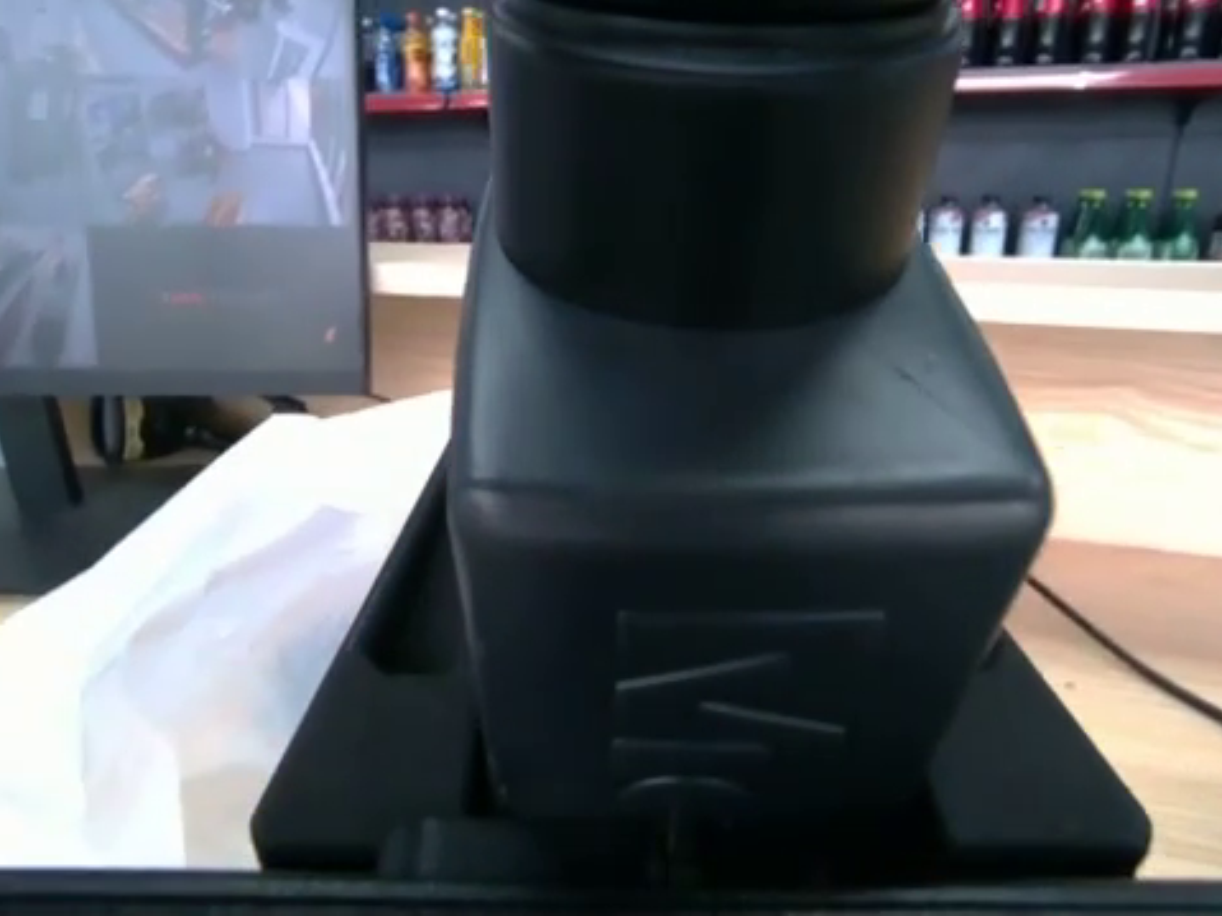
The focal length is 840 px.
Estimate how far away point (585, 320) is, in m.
0.061
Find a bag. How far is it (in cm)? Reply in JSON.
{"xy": [103, 728], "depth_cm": 23.6}
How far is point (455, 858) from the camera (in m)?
0.062
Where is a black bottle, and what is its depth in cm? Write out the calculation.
Position in the image: (743, 452)
Opposite edges: (455, 408), (1016, 408)
Span in pixels = 1016 - 455 = 561 px
Physical span: about 3.8 cm
Distance = focal length * physical span / span in pixels = 840 * 3.8 / 561 = 5.7 cm
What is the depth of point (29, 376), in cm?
49.9
